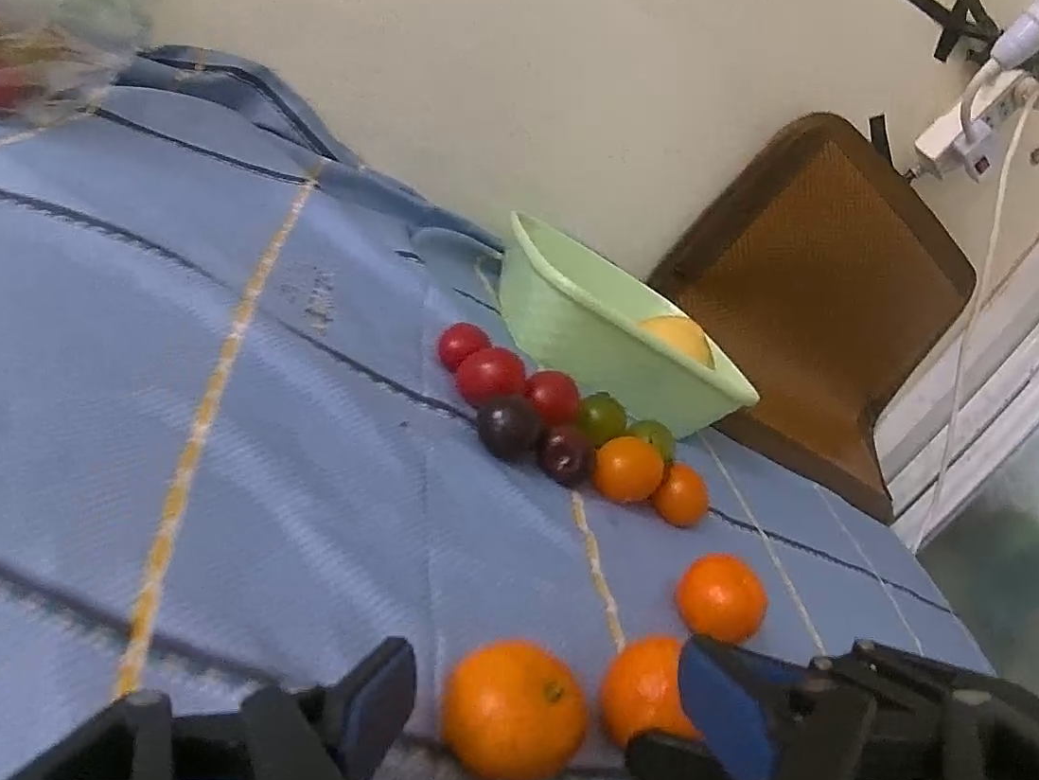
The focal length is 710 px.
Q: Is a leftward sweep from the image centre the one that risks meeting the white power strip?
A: no
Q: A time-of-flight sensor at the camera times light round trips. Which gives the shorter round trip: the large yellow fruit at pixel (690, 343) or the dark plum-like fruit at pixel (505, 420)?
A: the dark plum-like fruit
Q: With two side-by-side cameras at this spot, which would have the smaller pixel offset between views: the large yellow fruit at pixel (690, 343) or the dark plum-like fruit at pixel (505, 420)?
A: the large yellow fruit
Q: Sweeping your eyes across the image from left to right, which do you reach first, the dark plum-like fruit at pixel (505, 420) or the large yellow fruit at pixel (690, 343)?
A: the dark plum-like fruit
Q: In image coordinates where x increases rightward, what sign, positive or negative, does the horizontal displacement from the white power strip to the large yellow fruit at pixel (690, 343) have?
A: negative
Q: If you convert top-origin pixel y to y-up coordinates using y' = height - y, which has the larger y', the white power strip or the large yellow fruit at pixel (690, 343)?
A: the white power strip
